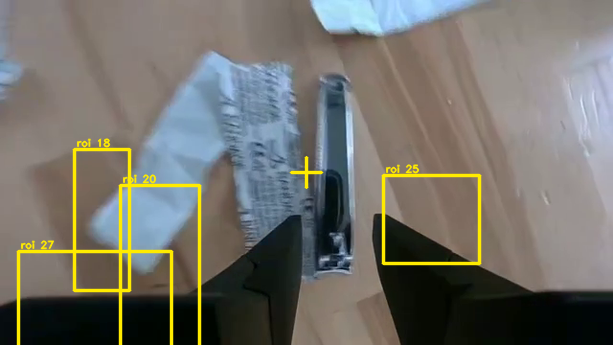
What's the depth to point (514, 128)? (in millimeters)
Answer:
135 mm
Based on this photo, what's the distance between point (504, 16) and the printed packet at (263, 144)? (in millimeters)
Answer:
118 mm
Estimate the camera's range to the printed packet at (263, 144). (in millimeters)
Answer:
123 mm
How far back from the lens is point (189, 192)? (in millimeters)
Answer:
120 mm
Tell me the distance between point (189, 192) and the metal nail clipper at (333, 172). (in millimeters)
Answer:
56 mm
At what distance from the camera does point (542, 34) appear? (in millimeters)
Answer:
135 mm
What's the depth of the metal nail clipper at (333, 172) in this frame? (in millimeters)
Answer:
123 mm
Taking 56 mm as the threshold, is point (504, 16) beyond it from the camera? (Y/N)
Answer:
Y
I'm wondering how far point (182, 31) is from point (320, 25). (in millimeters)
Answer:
55 mm
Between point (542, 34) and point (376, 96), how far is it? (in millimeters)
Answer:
80 mm
